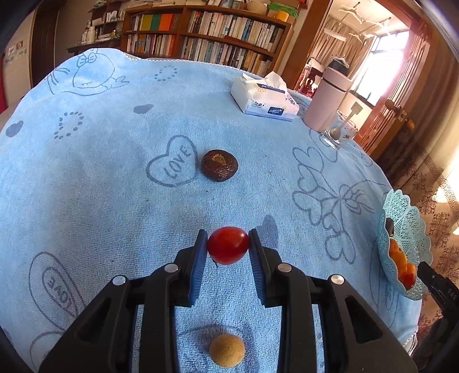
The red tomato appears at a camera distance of eleven centimetres.
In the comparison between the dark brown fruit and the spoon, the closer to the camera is the dark brown fruit.
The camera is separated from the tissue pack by twenty-nine centimetres.
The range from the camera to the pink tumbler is thirty-one centimetres.
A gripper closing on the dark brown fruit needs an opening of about four centimetres.
